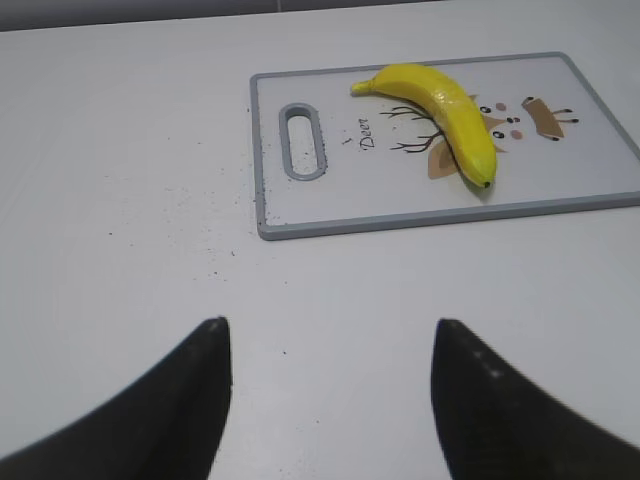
Operator: Looking at this photo, what's the depth of the board located at x=400, y=195? [mm] Leave out the unit.
Robot: 429
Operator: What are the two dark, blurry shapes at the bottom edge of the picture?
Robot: The gripper's fingers
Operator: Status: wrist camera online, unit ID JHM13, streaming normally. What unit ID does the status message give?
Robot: JHM13
Operator: how far the spot at x=203, y=270 from the board located at x=400, y=195
[mm] Leave out the unit.
Robot: 179
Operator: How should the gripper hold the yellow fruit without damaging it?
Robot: Grip it gently around the middle so it doesn't bruise.
Operator: Less than 800 mm from the camera: is that where the spot at x=106, y=143 is? Return a boolean.
Robot: True
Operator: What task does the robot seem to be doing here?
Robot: It seems to be picking up a banana from a cutting board or placing it there.
Operator: Next, the distance between the spot at x=424, y=417 and the spot at x=470, y=456. [mm] Leave out the unit.
Robot: 236
